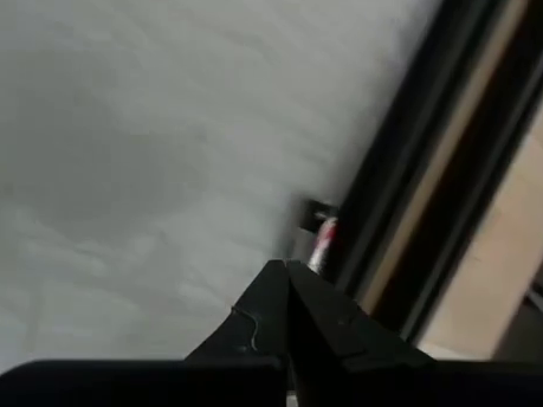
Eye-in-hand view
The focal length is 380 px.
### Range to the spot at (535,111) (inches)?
About 8.5 in

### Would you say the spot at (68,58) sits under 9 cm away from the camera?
No

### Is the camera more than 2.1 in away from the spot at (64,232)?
Yes

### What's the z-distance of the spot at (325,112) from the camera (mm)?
About 165 mm

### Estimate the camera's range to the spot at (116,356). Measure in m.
About 0.147 m

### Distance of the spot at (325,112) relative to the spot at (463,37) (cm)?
About 7.4 cm

